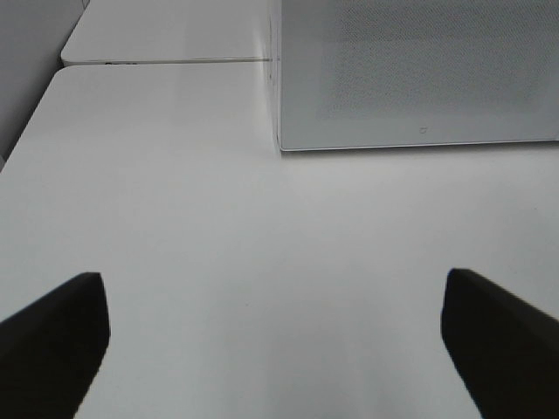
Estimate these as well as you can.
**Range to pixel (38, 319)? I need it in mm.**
90 millimetres

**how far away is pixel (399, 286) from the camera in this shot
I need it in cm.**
39.0 centimetres

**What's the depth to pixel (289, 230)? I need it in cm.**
44.2 centimetres

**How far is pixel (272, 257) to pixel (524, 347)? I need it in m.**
0.339 metres

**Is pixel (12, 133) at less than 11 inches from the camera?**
no

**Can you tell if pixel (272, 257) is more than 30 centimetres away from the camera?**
yes

